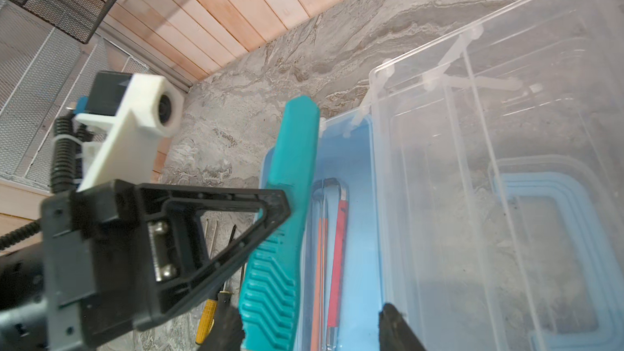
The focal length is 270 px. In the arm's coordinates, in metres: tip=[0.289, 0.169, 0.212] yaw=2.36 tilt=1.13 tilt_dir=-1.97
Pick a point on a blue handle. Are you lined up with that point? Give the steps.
Blue handle: at (271, 285)
Spot straight below the gripper: (450, 328)
Offset right in the picture ≈ -0.049 m
Offset up in the picture ≈ 0.019 m
Picture right, in the arm's axes = (cos(yaw), sin(yaw)) = (cos(2.36), sin(2.36)) = (-0.710, 0.704)
Picture up, in the arm's axes = (-sin(yaw), cos(yaw)) = (-0.704, -0.710)
Move = offset right * picture right + offset up * picture up = -0.049 * (-0.710, 0.704) + 0.019 * (-0.704, -0.710) = (0.021, -0.048) m
New position = tip + move = (0.289, 0.169) + (0.021, -0.048) = (0.310, 0.121) m
Length of the move = sqrt(0.021^2 + (-0.048)^2) = 0.052 m
Lined up (within 0.02 m)? 0.052 >= 0.02, so no
